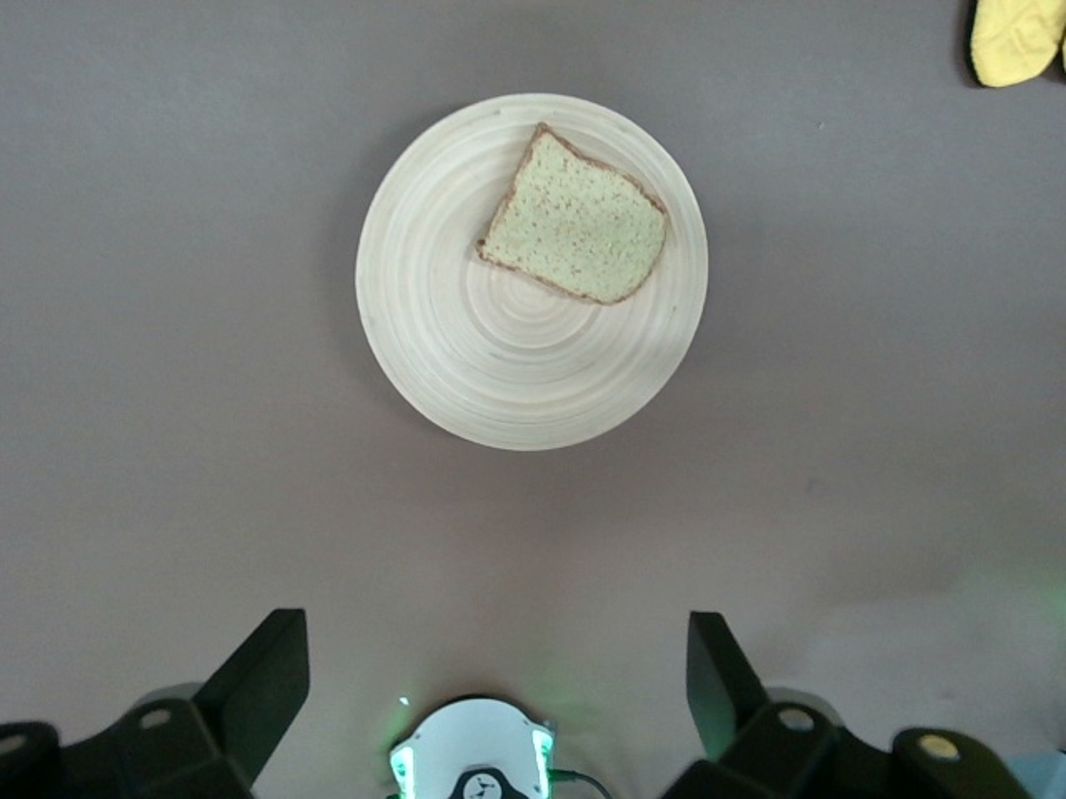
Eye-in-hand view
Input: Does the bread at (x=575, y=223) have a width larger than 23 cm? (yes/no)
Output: No.
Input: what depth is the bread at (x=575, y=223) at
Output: Somewhere near 53.5 cm.
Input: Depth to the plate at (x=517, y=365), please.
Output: I'd say 59.3 cm.
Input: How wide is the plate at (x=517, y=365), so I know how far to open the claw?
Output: I'd say 29.8 cm.
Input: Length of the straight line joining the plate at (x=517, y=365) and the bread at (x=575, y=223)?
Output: It comes to 13.7 cm.
